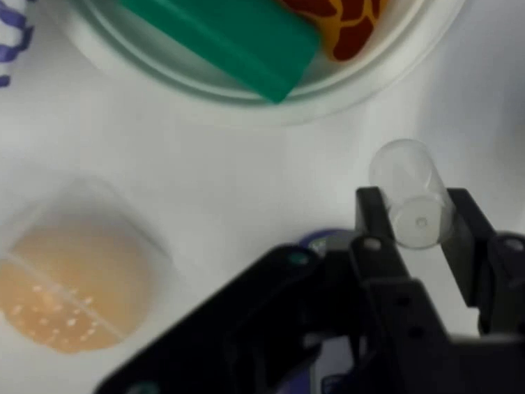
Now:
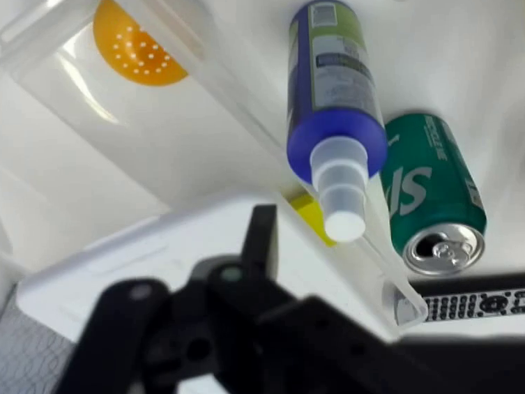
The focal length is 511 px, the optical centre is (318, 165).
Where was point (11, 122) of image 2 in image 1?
out of view
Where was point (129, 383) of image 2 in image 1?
on the gripper
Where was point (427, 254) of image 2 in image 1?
out of view
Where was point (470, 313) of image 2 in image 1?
out of view
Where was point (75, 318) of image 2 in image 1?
out of view
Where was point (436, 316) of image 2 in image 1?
out of view
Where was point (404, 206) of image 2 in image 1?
out of view
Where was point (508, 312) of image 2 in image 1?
out of view
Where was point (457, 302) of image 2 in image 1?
out of view
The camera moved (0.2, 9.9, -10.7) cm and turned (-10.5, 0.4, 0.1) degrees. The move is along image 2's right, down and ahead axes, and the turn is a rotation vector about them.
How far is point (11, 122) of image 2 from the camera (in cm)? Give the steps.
Same point in image 1: out of view, so can't triangulate
Estimated depth ≈ 39.5 cm
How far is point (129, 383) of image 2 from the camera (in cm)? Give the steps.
Same point in image 1: it moves with the camera, so can't triangulate
Estimated depth ≈ 8.3 cm
